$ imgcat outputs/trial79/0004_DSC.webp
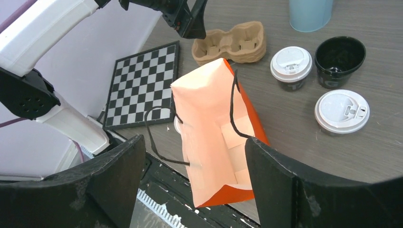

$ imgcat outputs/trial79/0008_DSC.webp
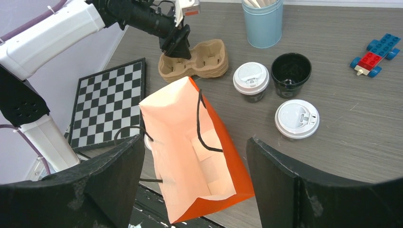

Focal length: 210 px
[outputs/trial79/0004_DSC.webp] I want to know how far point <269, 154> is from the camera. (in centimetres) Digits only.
10.6
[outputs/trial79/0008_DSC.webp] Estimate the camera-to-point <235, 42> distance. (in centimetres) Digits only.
68.6
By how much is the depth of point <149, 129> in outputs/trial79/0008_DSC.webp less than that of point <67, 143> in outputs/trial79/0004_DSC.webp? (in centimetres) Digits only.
46.4
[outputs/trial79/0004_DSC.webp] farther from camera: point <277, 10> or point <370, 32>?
point <277, 10>
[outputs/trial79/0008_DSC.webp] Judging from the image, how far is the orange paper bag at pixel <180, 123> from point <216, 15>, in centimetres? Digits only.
49.1
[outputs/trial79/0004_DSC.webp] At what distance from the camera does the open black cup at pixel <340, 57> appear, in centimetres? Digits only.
47.6
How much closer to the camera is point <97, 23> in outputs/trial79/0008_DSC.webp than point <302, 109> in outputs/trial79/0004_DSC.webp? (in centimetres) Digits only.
12.6
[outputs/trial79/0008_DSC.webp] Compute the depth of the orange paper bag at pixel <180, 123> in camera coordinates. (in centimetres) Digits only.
47.1
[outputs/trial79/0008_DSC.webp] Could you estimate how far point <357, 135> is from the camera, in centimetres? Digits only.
48.1
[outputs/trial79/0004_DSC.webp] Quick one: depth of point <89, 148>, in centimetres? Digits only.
53.3
